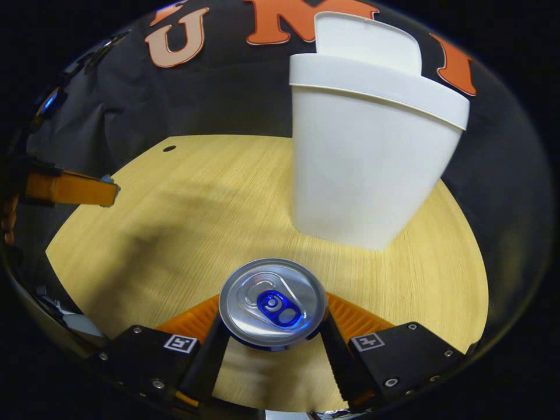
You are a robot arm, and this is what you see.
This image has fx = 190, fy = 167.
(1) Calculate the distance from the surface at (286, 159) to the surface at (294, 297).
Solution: 41.6 cm
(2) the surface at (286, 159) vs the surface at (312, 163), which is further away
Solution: the surface at (286, 159)
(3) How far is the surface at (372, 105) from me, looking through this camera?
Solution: 12.8 cm
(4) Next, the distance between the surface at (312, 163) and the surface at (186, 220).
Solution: 24.2 cm
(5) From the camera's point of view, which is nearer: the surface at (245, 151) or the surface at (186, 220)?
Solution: the surface at (186, 220)
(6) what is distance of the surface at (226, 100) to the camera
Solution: 49.0 cm
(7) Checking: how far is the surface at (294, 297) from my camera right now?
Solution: 10.7 cm
